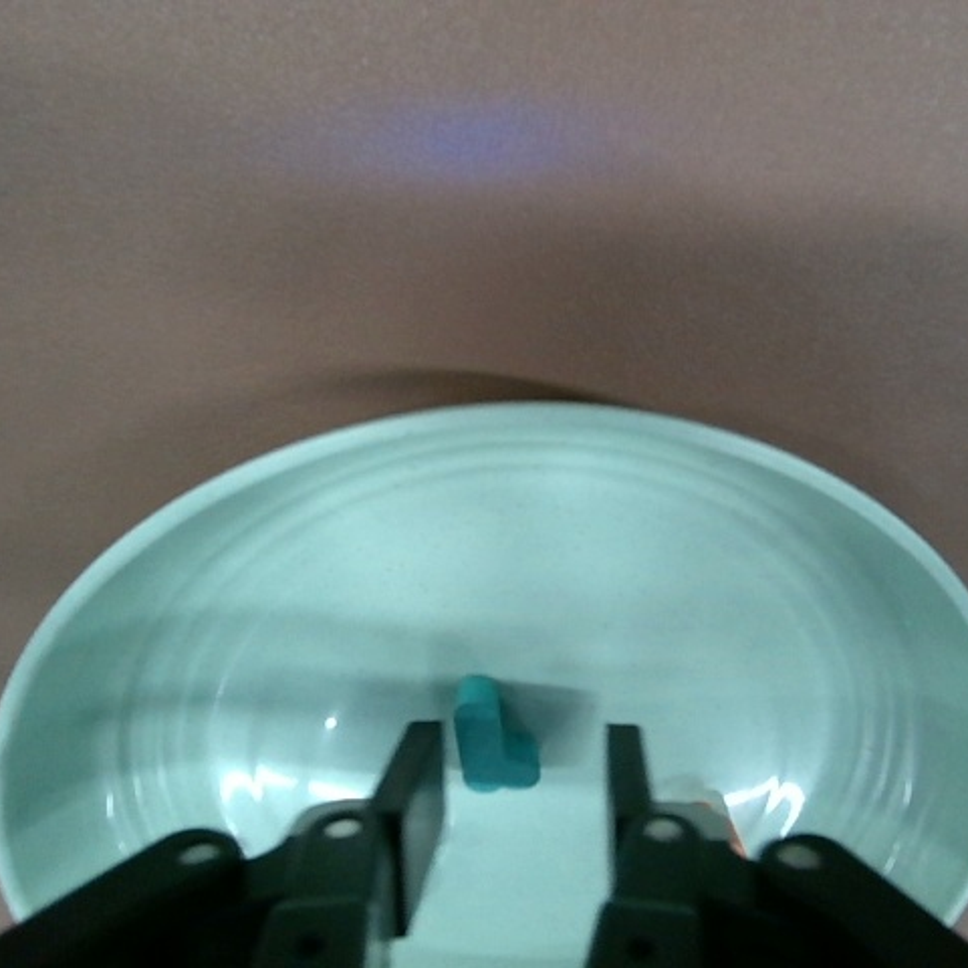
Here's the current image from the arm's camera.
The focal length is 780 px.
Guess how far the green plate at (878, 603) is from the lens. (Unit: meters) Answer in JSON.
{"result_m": 0.151}
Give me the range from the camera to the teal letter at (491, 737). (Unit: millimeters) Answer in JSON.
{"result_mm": 158}
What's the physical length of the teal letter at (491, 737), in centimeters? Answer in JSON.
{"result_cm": 2.3}
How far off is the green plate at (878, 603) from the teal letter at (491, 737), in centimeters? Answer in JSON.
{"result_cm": 8.1}
